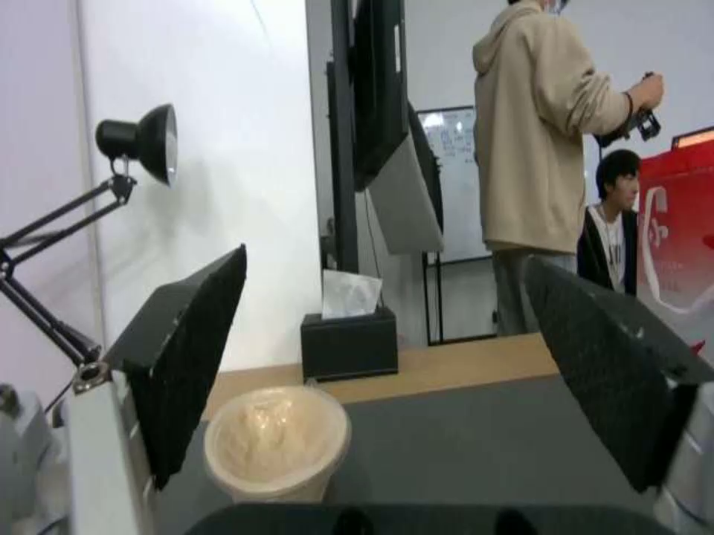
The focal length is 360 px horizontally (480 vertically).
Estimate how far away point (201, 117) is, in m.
0.868
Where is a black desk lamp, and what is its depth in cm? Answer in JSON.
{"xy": [147, 140], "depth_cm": 68.4}
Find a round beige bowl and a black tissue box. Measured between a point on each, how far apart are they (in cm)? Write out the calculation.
Round beige bowl: at (276, 443), depth ~ 45.8 cm
Black tissue box: at (346, 348), depth ~ 74.0 cm
Gap in the image plane ~ 9.2 cm
Depth gap = 74.0 - 45.8 = 28.2 cm
Straight-line distance = sqrt(gap in the image plane**2 + depth gap**2) = sqrt(9.2**2 + 28.2**2) = 29.7 cm
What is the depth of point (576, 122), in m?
1.155
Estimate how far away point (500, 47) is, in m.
1.353
